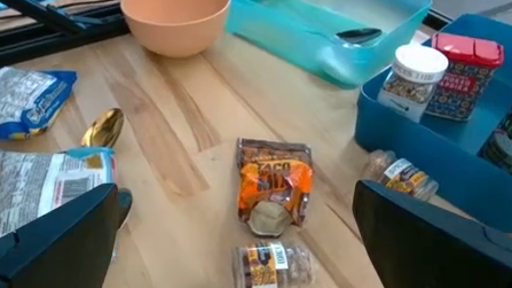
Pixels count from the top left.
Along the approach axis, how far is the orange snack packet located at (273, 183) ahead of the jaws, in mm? Looks like 211 mm.
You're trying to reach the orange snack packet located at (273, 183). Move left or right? Pretty sure it's right.
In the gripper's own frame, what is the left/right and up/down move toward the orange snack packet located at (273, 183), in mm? The gripper should go 47 mm right and 104 mm down.
